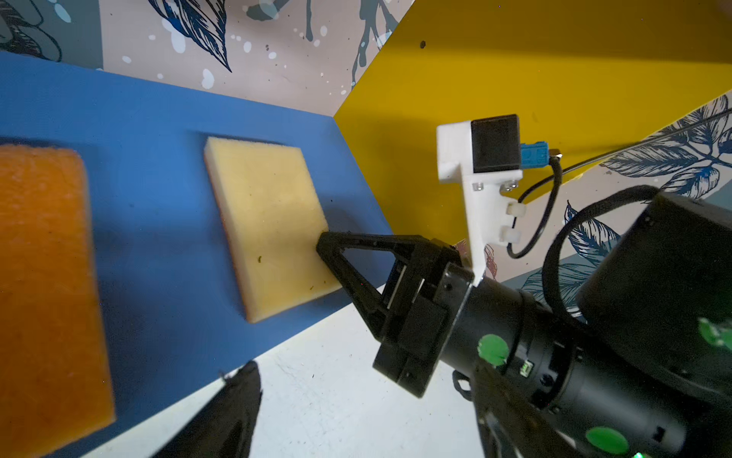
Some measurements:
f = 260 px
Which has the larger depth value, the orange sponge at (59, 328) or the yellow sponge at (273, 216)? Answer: The yellow sponge
